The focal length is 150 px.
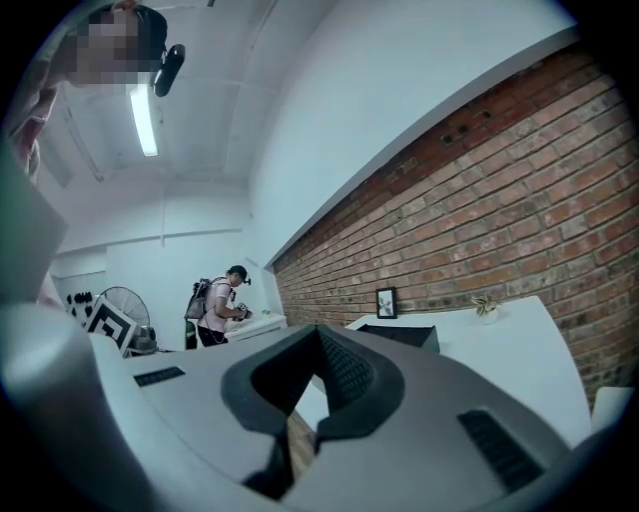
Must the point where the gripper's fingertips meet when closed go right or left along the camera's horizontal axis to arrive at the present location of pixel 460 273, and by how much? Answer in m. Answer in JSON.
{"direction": "right", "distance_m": 0.519}

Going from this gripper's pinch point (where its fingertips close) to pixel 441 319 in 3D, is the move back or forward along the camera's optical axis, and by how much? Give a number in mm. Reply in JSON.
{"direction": "forward", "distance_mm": 340}

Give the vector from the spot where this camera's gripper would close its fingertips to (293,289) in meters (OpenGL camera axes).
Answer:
(-0.313, -0.359, -1.576)

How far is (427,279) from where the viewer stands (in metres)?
0.543

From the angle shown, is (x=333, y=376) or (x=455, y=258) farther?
(x=455, y=258)

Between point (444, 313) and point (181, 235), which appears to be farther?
point (181, 235)

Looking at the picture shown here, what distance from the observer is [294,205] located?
43.98 inches

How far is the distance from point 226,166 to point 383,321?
293.3 centimetres

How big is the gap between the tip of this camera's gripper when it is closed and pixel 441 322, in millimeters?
582

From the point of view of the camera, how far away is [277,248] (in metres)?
1.537

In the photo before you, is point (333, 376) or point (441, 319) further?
point (441, 319)

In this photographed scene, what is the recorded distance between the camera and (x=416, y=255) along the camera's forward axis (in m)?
0.575

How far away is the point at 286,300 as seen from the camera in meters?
1.937

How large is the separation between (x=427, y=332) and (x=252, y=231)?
8.255 feet

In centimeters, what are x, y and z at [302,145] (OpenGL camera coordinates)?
(-13.4, 76.4, -93.1)

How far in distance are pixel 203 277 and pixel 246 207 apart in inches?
52.30

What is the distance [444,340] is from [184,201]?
3.213 metres

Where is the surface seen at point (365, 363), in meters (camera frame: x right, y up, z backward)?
(0.022, -0.053, -0.062)

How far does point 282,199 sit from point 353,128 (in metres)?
0.882

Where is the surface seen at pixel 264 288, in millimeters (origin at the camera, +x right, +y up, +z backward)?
(-844, -519, -2126)

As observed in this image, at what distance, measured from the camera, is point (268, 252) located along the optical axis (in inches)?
71.76

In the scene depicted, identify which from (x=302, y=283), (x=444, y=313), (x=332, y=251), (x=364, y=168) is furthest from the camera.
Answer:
(x=302, y=283)

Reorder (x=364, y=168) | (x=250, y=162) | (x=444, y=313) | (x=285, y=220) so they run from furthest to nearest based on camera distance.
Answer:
(x=250, y=162)
(x=285, y=220)
(x=364, y=168)
(x=444, y=313)

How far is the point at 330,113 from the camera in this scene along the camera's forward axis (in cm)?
66.2

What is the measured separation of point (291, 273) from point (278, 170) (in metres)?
1.088

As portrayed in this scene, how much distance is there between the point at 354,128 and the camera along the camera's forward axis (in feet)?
1.853

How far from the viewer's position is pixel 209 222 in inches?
79.81
